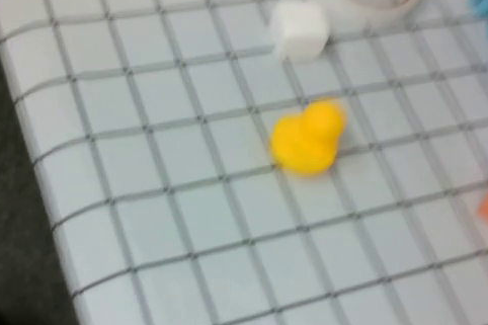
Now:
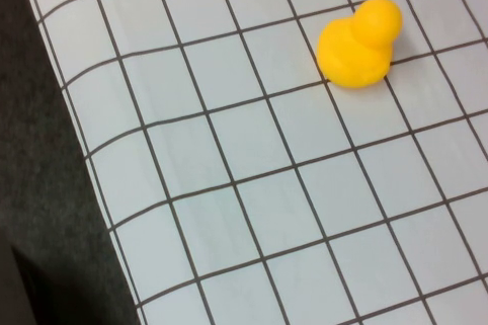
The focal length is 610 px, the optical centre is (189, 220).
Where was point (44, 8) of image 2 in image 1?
[22, 87]
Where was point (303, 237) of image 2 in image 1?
[254, 308]
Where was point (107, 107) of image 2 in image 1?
[79, 183]
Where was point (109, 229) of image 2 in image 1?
[73, 294]
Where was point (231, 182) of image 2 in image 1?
[189, 255]
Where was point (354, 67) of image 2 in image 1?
[303, 156]
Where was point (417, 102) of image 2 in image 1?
[358, 189]
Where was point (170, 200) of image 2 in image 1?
[134, 270]
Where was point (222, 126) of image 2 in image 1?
[183, 203]
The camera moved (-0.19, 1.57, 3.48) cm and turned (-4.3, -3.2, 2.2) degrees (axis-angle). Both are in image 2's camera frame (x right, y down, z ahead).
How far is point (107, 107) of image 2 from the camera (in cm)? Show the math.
Match in image 1: (79, 183)
Lens distortion: small
Without the rotation = (79, 183) rotated by (4.3, 3.2, -2.2) degrees = (111, 141)
Parallax in y = 141 - 107 = 34 px
Pixels from centre = 141 - 220 = -79 px
Depth = (focal length * move down - pixels from centre * move ahead) / parallax = (610 * 1.57 - (-79) * 3.48) / 34 = (957.7 - (-274.92)) / 34 = 1232.62 / 34 = 36.3 cm
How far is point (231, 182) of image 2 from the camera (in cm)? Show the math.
Match in image 1: (189, 255)
Lens distortion: small
Without the rotation = (189, 255) rotated by (4.3, 3.2, -2.2) degrees = (224, 209)
Parallax in y = 209 - 182 = 27 px
Pixels from centre = 209 - 220 = -11 px
Depth = (focal length * move down - pixels from centre * move ahead) / parallax = (610 * 1.57 - (-11) * 3.48) / 27 = (957.7 - (-38.28)) / 27 = 995.98 / 27 = 36.9 cm
